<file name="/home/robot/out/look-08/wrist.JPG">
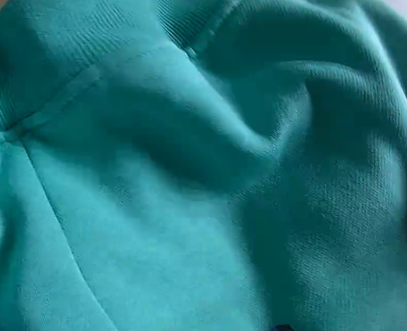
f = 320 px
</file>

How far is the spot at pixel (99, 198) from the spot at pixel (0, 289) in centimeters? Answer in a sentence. The Euclidean distance from the spot at pixel (99, 198) to the spot at pixel (0, 289) measures 4.9 cm.
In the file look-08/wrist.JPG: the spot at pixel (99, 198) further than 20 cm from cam No.
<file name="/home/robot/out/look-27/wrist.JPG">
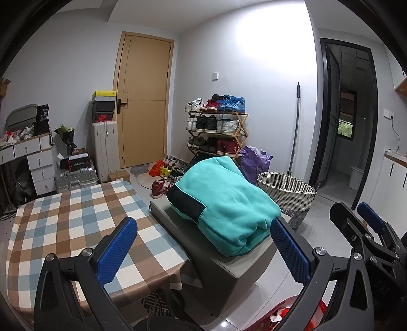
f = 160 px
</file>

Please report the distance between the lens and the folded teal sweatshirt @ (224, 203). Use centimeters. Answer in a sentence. The distance from the camera to the folded teal sweatshirt @ (224, 203) is 24.6 cm.
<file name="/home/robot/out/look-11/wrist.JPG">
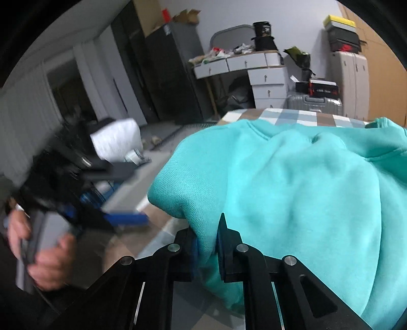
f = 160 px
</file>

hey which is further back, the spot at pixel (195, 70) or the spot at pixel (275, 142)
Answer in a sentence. Between the spot at pixel (195, 70) and the spot at pixel (275, 142), the one lying at greater depth is the spot at pixel (195, 70).
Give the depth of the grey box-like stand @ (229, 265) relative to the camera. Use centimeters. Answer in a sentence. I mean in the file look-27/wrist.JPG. The grey box-like stand @ (229, 265) sits 21.3 cm from the camera.
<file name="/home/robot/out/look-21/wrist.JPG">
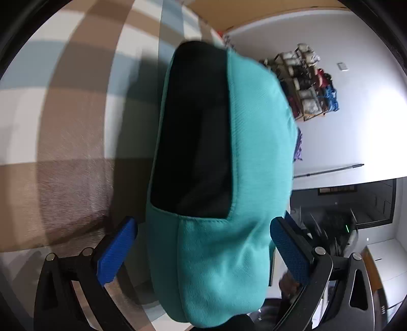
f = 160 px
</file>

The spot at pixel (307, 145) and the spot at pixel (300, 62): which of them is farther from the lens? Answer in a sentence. Between the spot at pixel (307, 145) and the spot at pixel (300, 62), the one lying at greater depth is the spot at pixel (307, 145).
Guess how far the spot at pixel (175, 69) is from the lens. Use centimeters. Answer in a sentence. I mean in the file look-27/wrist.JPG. The spot at pixel (175, 69) appears at a camera distance of 200.9 cm.
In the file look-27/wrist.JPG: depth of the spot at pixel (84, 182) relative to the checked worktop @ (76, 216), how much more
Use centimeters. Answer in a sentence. The additional distance from the camera to the spot at pixel (84, 182), beyond the checked worktop @ (76, 216), is 68.7 cm.
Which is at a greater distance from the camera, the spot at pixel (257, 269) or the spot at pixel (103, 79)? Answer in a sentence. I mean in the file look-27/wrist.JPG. As for the spot at pixel (257, 269) and the spot at pixel (103, 79), the farther away is the spot at pixel (103, 79).
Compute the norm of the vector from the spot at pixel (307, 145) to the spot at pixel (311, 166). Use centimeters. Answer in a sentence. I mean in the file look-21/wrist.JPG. Measured in 3D, the distance from the spot at pixel (307, 145) to the spot at pixel (311, 166) is 18.9 cm.
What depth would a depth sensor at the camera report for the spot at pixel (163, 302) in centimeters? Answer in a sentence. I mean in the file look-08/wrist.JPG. The distance between the lens and the spot at pixel (163, 302) is 9.9 cm.
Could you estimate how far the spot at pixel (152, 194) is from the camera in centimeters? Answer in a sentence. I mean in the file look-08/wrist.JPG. The spot at pixel (152, 194) has a depth from the camera of 11.7 cm.
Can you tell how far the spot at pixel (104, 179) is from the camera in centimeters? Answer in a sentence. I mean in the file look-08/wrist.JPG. The spot at pixel (104, 179) lies at roughly 11.5 cm from the camera.
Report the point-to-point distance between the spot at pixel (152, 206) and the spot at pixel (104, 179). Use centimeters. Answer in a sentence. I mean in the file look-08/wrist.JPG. Between the spot at pixel (152, 206) and the spot at pixel (104, 179), the distance is 2.1 cm.
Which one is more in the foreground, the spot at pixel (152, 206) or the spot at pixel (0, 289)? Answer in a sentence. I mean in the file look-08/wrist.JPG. Weighing the spot at pixel (152, 206) against the spot at pixel (0, 289) for camera distance, the nearer is the spot at pixel (0, 289).
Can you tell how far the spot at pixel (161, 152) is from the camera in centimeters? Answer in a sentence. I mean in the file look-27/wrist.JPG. The spot at pixel (161, 152) appears at a camera distance of 228.6 cm.
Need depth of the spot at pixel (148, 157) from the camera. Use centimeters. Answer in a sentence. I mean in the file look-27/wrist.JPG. The range from the camera to the spot at pixel (148, 157) is 211.7 cm.
